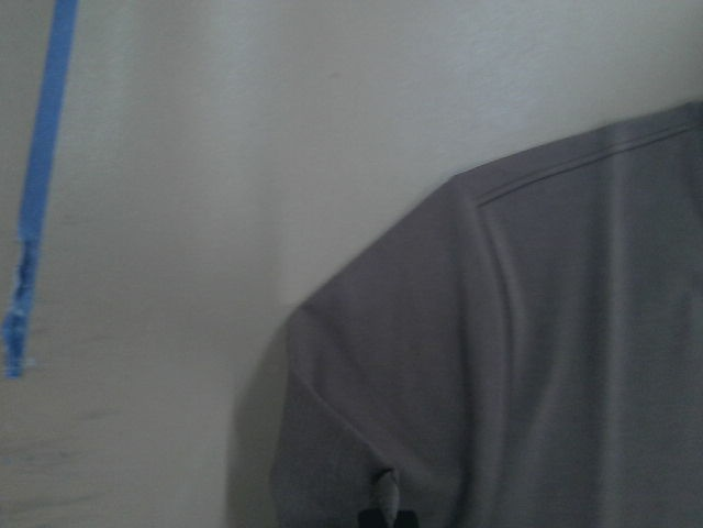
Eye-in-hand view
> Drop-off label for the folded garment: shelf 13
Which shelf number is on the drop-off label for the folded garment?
The label says shelf 13.
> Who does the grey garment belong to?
I can't tell who owns it from a photo.
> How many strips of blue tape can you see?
I can see one strip of blue tape.
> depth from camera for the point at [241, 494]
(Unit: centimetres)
20.8 cm
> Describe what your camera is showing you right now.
A grey piece of fabric that looks like a garment lies on a pale, plain surface. A strip of blue tape runs down the surface at the left, and the tip of something dark shows at the bottom edge. The picture is rather dim and slightly blurry.
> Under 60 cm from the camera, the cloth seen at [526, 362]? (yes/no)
yes
